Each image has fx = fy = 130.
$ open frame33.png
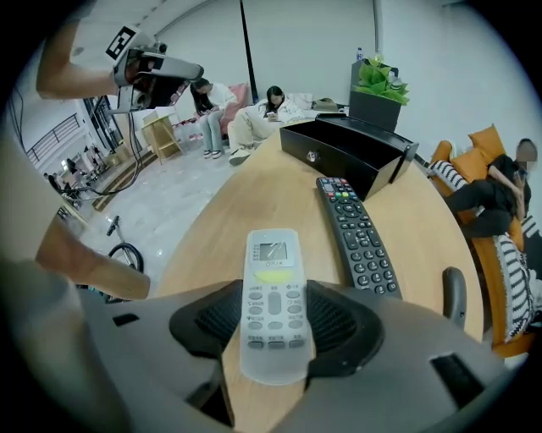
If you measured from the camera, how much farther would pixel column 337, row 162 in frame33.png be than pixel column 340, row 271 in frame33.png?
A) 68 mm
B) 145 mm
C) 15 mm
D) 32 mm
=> A
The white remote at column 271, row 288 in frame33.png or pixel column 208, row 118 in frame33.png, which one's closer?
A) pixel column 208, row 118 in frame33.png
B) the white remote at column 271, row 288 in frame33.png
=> B
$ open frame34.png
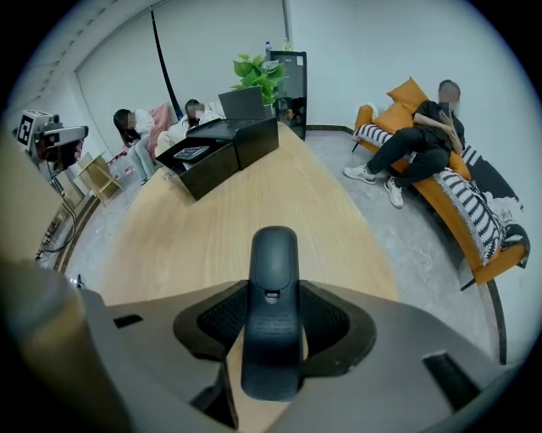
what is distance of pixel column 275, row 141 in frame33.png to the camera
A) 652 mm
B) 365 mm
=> B
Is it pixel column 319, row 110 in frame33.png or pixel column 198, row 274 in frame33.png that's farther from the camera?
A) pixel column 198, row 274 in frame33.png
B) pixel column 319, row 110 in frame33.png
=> B
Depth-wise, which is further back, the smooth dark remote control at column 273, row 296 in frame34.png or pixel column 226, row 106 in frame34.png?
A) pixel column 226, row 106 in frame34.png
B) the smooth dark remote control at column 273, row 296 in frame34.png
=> A
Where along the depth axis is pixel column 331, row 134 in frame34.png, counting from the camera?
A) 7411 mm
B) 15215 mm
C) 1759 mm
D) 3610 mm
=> C
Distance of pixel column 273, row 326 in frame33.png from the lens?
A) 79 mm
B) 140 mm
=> A
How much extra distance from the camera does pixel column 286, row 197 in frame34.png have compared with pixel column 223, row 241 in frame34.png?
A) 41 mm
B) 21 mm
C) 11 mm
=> A
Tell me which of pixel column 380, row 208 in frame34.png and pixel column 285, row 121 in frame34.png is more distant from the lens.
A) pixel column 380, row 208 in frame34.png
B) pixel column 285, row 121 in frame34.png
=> B
